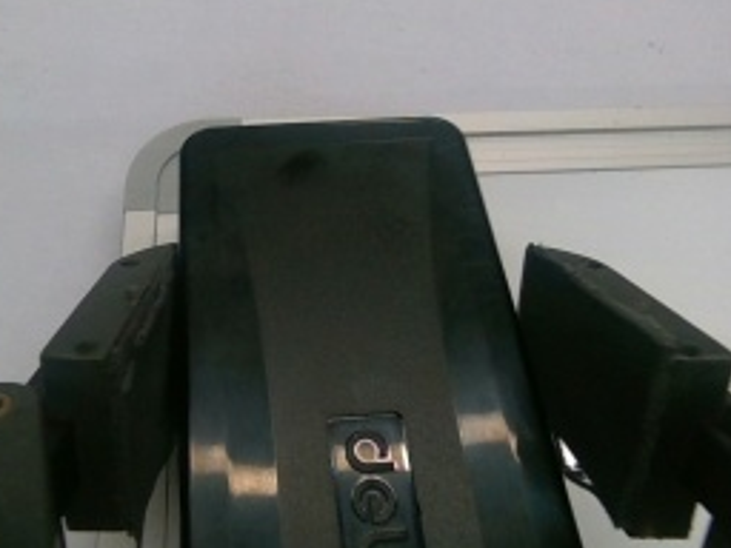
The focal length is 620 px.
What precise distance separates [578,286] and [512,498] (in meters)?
0.028

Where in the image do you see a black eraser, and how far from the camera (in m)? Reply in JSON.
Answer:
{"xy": [355, 369], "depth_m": 0.078}

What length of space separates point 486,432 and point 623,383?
1.6 centimetres

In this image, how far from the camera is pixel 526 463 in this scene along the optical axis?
76 mm

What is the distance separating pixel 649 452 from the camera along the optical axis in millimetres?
72

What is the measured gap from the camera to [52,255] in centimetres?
13.2

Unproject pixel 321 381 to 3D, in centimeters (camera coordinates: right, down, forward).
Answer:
(-0.6, 1.3, 7.7)

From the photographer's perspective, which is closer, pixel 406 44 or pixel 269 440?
pixel 269 440

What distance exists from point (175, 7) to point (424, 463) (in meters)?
0.159

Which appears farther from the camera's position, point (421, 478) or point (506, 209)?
point (506, 209)

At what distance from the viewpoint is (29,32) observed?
0.167m

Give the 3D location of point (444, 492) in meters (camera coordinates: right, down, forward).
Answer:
(0.009, 0.025, 0.073)

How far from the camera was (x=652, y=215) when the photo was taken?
0.144m

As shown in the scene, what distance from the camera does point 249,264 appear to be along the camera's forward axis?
8.2 centimetres

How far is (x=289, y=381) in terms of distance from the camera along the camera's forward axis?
0.076m

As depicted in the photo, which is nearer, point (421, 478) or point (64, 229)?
point (421, 478)

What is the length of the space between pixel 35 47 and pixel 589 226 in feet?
0.499

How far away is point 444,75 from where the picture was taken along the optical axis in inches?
6.86
